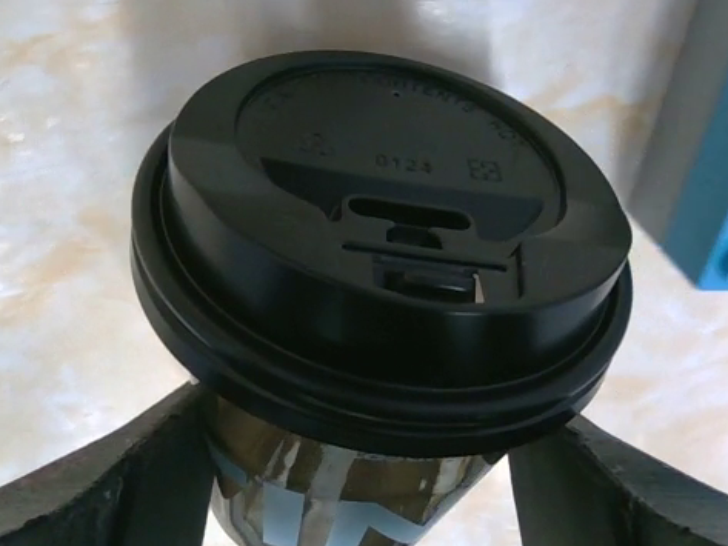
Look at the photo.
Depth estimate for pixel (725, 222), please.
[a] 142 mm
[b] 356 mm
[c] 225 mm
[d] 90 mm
a
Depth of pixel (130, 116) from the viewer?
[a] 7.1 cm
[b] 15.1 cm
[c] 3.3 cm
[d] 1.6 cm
b
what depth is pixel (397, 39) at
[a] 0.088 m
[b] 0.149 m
b
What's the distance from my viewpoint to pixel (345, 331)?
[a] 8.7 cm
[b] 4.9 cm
a
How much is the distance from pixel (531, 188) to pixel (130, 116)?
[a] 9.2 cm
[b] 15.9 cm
a
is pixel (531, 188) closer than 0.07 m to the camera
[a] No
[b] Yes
a
